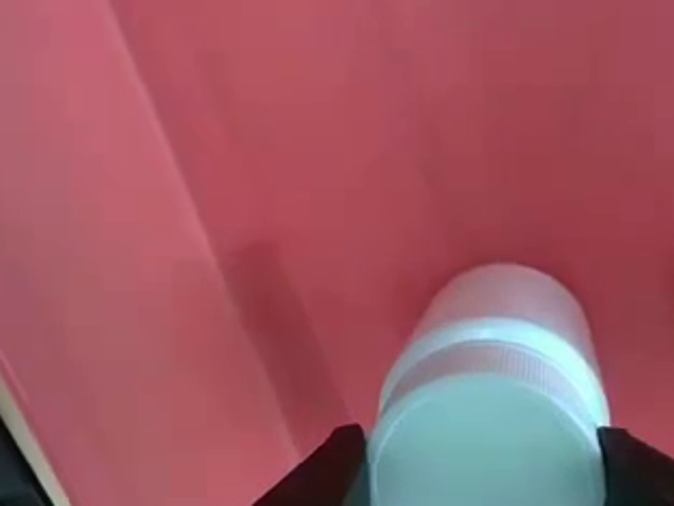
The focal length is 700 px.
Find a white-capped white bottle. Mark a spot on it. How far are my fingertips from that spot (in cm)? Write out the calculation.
Where the fingertips would meet: at (494, 452), depth ≈ 10.9 cm
White-capped white bottle: at (492, 431), depth ≈ 9.6 cm
Forward = object depth - fingertip depth = 9.6 - 10.9 = -1.3 cm
Right of the fingertips ≈ -0.2 cm
Down from the fingertips ≈ -0.5 cm
Distance = sqrt(forward^2 + right^2 + down^2) = sqrt((-1.3)^2 + (-0.2)^2 + (-0.5)^2) = 1.4 cm
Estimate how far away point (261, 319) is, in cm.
17.3
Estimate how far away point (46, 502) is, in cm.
20.1
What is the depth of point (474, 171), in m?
0.156
